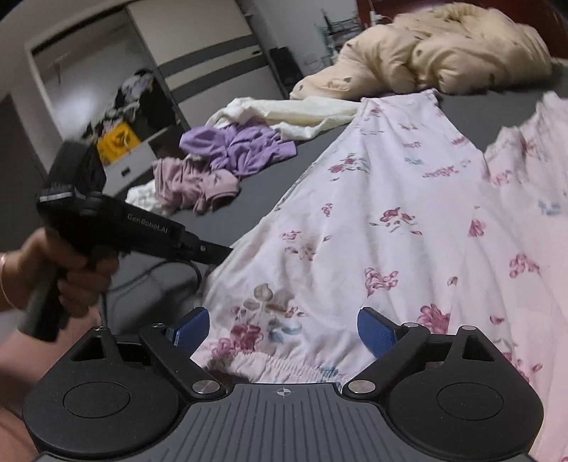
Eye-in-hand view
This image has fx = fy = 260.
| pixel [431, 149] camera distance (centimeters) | 30.1 |
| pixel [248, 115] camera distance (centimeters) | 56.0 |
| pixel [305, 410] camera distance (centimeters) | 4.8 |
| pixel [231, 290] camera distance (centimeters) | 21.8 |
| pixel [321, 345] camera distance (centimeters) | 15.7 |
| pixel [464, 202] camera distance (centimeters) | 20.2 |
